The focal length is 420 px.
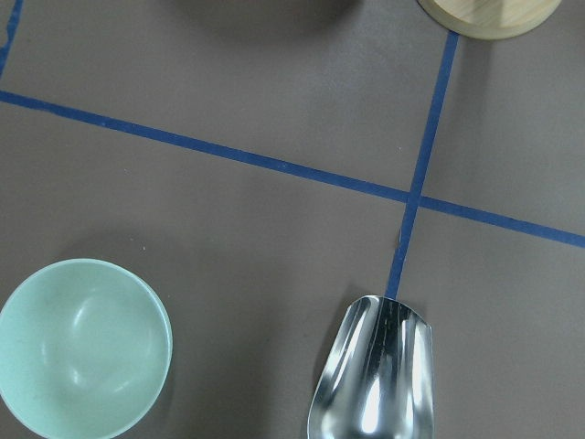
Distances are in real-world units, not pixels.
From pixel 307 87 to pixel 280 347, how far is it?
233 mm

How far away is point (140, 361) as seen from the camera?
36.6 centimetres

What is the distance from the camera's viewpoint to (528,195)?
1.223ft

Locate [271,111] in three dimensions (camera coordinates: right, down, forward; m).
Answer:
(-0.021, -0.097, 0.383)

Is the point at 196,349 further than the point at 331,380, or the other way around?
the point at 196,349

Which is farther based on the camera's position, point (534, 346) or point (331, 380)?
point (534, 346)

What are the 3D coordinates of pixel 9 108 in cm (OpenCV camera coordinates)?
(-26.1, -10.1, 38.7)

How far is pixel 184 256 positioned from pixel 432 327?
0.741 ft

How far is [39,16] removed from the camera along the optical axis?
0.395 meters

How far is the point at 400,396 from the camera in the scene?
0.336m

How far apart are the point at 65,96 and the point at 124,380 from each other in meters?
0.261

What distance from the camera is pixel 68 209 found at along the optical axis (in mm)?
380

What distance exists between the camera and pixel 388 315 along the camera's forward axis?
0.354 metres

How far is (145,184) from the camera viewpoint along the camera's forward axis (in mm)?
380

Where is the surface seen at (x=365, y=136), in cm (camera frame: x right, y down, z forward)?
(6.4, -7.3, 38.0)

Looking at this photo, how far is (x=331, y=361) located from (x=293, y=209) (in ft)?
0.431

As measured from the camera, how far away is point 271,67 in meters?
0.387

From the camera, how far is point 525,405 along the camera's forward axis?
35.7 centimetres

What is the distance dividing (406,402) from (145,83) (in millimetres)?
355

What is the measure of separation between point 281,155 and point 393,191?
0.105m

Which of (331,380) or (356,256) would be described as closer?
(331,380)
